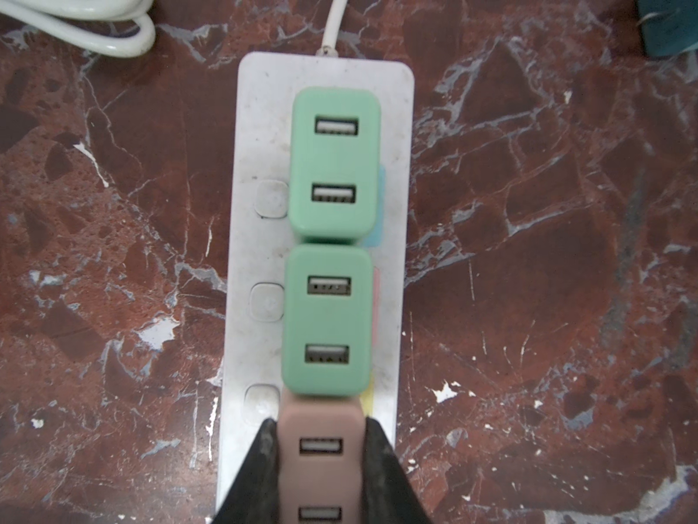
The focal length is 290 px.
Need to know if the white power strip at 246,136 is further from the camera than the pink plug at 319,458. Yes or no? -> Yes
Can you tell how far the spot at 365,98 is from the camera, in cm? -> Depth: 9 centimetres.
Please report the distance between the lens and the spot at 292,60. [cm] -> Maybe 13 centimetres.
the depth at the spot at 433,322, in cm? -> Roughly 17 centimetres from the viewpoint.
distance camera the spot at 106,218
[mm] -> It's roughly 144 millimetres from the lens.
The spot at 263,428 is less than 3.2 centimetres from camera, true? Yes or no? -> No
